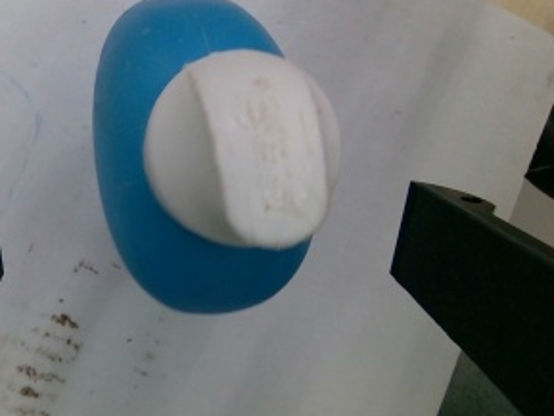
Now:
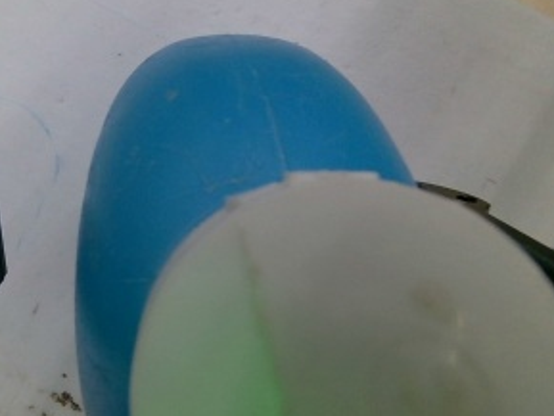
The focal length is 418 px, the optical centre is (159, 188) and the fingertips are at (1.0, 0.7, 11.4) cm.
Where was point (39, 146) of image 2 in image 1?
[19, 107]
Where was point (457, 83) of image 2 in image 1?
[369, 32]
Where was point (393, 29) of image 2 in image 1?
out of view
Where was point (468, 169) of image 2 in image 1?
[381, 103]
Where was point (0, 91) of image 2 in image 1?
out of view
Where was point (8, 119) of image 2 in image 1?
out of view
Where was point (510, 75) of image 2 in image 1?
[410, 24]
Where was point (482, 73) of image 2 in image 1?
[388, 23]
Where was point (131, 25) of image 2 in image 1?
out of view
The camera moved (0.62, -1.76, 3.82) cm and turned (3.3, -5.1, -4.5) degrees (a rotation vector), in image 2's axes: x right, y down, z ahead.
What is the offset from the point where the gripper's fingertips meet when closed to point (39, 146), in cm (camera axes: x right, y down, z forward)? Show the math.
In image 1: (19, 107)
Lens distortion: small
Without the rotation = (19, 107) rotated by (-3.3, 5.1, 4.5) degrees = (66, 124)
Disparity in x = 66 − 39 = 27 px
Pixels from centre = 66 − 159 = -93 px
Depth = (focal length × move right − pixels from centre × move ahead) / disparity = (418 × 0.62 − (-93) × 3.82) / 27 = (259.16 − (-355.26)) / 27 = 614.42 / 27 = 22.8 cm
Right of the camera = (x − centre x) × depth / focal length = (39 − 159) × 22.8 / 418 = -6.5 cm
Down from the camera = (y − centre y) × depth / focal length = (146 − 188) × 22.8 / 418 = -2.3 cm
From the fingertips = (right, down, depth) − fingertips = (-6.5, -2.3, 22.8) − (1.0, 0.7, 11.4) = (-7.5, -3.0, 11.4) cm
Is that point where the fingertips would close? no
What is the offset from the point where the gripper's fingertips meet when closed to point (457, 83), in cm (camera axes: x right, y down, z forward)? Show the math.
In image 1: (369, 32)
Lens distortion: small
Without the rotation = (369, 32) rotated by (-3.3, 5.1, 4.5) degrees = (425, 70)
Disparity in x = 425 − 457 = -32 px
Pixels from centre = 425 − 159 = 266 px
Depth = (focal length × move right − pixels from centre × move ahead) / disparity = (418 × 0.62 − 266 × 3.82) / (-32) = (259.16 − 1016.12) / (-32) = -756.96 / (-32) = 23.7 cm
Right of the camera ≈ 17.1 cm
Down from the camera ≈ -6.0 cm
From the fingertips = (right, down, depth) − fingertips = (17.1, -6.0, 23.7) − (1.0, 0.7, 11.4) = (16.1, -6.7, 12.3) cm
Is that point where the fingertips would close? no
